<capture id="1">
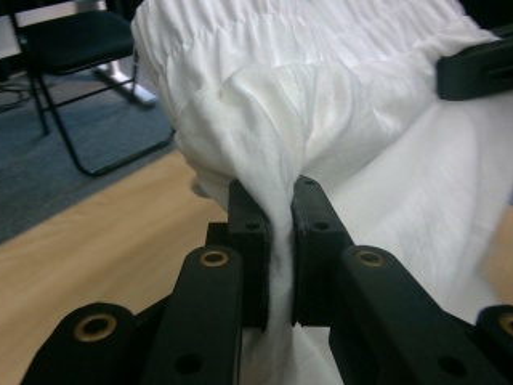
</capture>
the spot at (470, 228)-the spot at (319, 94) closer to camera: the spot at (319, 94)
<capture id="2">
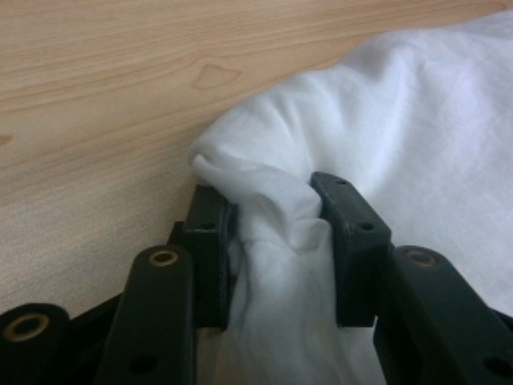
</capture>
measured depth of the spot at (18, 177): 10 cm
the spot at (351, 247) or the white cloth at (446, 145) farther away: the white cloth at (446, 145)
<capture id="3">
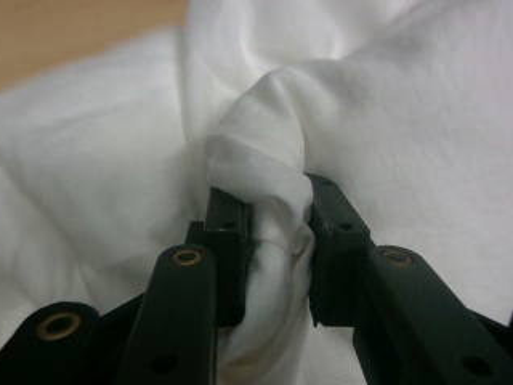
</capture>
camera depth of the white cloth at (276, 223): 9 cm
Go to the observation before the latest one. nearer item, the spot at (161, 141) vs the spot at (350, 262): the spot at (350, 262)
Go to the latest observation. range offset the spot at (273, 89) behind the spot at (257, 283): 5 cm
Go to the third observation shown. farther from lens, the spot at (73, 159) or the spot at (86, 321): the spot at (73, 159)
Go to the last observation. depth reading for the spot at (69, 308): 6 cm
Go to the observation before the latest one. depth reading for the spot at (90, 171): 11 cm
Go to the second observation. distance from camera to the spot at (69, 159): 11 cm
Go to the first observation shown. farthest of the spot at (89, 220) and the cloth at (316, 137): the spot at (89, 220)
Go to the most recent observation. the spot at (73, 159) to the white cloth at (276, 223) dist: 8 cm
